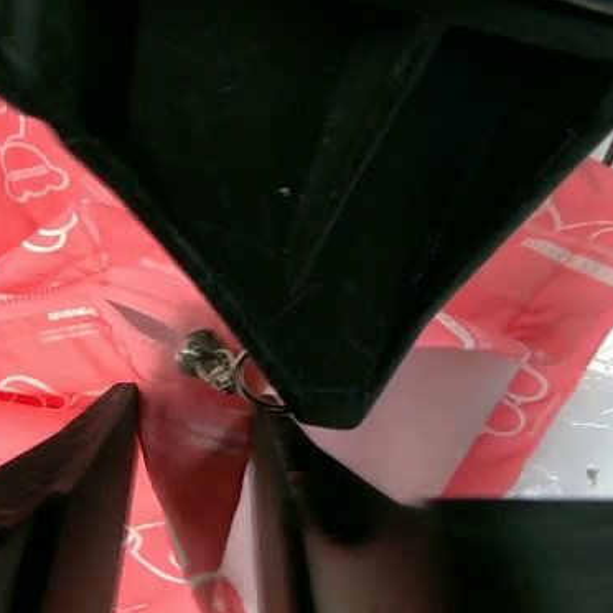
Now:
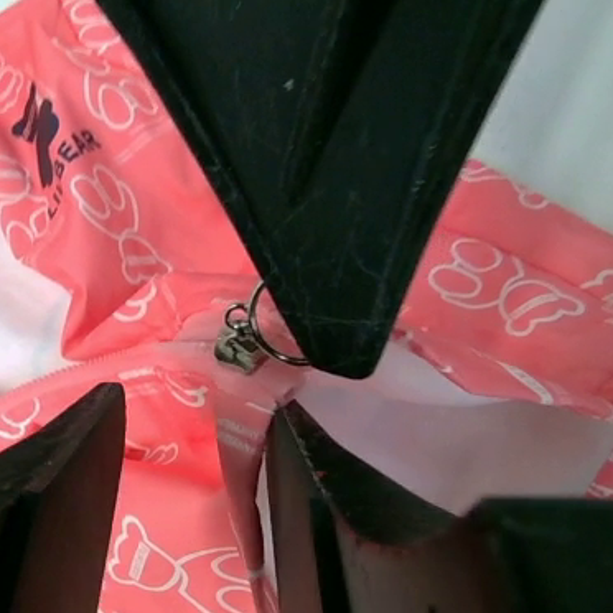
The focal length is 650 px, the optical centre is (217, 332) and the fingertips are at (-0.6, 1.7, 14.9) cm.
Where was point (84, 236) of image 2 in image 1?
out of view
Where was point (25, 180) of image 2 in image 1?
out of view
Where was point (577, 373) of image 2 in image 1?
[493, 306]
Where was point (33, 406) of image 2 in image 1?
out of view
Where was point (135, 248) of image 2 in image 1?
[20, 159]
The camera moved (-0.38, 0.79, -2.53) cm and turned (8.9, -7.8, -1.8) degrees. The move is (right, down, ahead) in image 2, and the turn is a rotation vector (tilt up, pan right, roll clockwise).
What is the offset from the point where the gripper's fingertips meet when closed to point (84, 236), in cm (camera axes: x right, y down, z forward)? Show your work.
Same point in image 1: out of view, so can't triangulate
Estimated depth ≈ 33.4 cm
Right of the camera = (x − centre x) × depth ÷ focal length = (84 − 217) × 33.4 ÷ 650 = -6.8 cm
Down from the camera = (y − centre y) × depth ÷ focal length = (236 − 332) × 33.4 ÷ 650 = -4.9 cm
From the fingertips = (right, down, depth) − fingertips = (-6.8, -4.9, 33.4) − (-0.6, 1.7, 14.9) = (-6.2, -6.6, 18.5) cm
Is that point where the fingertips would close? no
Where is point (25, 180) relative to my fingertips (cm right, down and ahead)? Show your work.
Same point in image 1: out of view, so can't triangulate
Estimated depth ≈ 36.6 cm
Right of the camera = (x − centre x) × depth ÷ focal length = (25 − 217) × 36.6 ÷ 650 = -10.8 cm
Down from the camera = (y − centre y) × depth ÷ focal length = (180 − 332) × 36.6 ÷ 650 = -8.6 cm
From the fingertips = (right, down, depth) − fingertips = (-10.8, -8.6, 36.6) − (-0.6, 1.7, 14.9) = (-10.2, -10.3, 21.7) cm
Is that point where the fingertips would close? no
